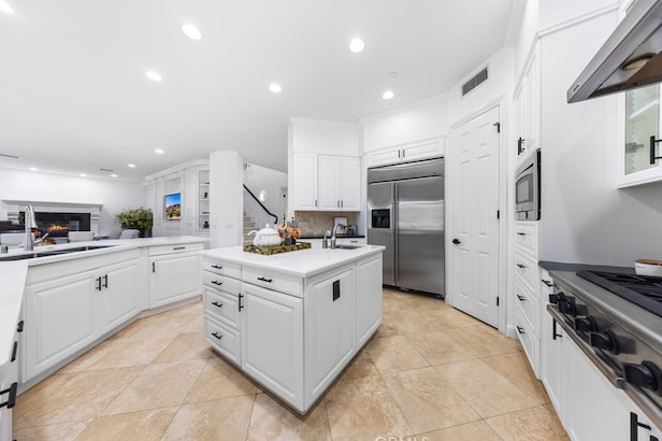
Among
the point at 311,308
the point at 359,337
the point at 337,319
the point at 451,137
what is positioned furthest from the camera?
the point at 451,137

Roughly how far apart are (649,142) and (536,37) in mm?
935

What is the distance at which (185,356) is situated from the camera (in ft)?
6.30

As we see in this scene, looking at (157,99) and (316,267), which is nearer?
(316,267)

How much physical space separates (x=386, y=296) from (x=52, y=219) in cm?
975

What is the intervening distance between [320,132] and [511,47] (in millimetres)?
2431

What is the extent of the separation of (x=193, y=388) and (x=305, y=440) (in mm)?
890

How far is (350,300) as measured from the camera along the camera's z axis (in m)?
1.68

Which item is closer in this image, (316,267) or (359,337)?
(316,267)

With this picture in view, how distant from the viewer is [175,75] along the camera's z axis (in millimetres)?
2484

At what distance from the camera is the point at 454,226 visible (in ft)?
9.25

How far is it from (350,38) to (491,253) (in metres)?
2.48

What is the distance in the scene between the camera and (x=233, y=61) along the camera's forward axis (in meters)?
2.30

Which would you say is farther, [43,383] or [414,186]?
[414,186]

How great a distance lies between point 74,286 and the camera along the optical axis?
1.88 metres

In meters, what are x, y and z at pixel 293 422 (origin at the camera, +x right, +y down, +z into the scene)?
(-0.21, 1.14, 1.27)

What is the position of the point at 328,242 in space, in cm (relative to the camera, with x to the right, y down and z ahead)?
(-2, 21, 215)

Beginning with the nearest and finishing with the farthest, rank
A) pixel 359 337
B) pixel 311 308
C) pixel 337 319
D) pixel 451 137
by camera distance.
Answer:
pixel 311 308 < pixel 337 319 < pixel 359 337 < pixel 451 137

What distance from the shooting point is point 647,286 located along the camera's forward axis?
2.78 ft

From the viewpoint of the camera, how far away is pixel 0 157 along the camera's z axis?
210 inches

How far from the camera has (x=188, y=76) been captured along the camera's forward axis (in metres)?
2.51

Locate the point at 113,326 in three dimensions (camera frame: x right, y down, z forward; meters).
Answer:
(-2.09, 1.02, 2.20)

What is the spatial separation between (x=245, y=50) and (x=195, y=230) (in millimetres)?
4993
